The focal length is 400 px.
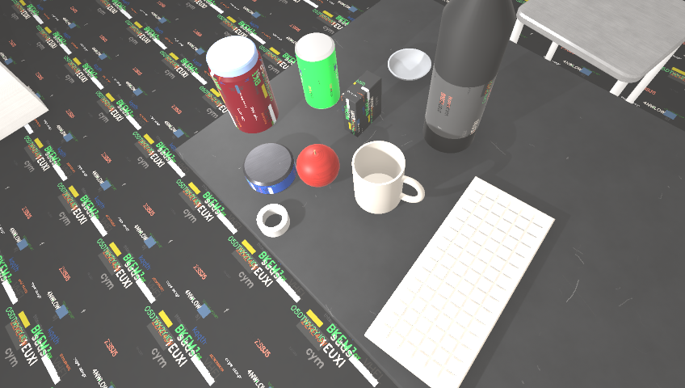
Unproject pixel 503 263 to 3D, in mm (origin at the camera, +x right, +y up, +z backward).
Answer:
(226, -97, -555)

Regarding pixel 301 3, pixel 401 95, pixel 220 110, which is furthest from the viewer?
pixel 301 3

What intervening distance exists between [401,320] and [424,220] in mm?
161

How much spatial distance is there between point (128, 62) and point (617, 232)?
7.207 feet

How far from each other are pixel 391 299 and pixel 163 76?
184.6 centimetres

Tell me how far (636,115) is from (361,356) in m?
0.99

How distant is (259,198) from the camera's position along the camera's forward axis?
0.65 meters

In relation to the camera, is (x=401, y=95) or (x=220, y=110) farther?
(x=220, y=110)

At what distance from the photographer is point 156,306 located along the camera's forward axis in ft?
4.58

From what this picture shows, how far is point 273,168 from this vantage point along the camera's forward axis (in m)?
0.64

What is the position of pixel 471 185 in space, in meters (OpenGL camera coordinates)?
(0.202, 0.013, -0.621)

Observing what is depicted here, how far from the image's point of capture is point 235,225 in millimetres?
1527

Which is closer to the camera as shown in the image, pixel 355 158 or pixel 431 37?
pixel 355 158

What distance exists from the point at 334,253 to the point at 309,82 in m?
0.29

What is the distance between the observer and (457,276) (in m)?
0.55

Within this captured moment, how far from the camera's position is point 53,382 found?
4.257 feet

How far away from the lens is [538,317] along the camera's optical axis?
0.53 metres

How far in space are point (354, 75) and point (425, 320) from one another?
0.48m

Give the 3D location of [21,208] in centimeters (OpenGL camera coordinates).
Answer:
(-132.9, -5.8, -163.8)

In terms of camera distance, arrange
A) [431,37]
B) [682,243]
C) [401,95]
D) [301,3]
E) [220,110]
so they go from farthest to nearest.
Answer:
[301,3] → [220,110] → [431,37] → [401,95] → [682,243]

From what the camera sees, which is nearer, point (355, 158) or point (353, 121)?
point (355, 158)

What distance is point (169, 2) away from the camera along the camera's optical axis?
7.335ft

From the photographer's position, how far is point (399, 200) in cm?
62.3
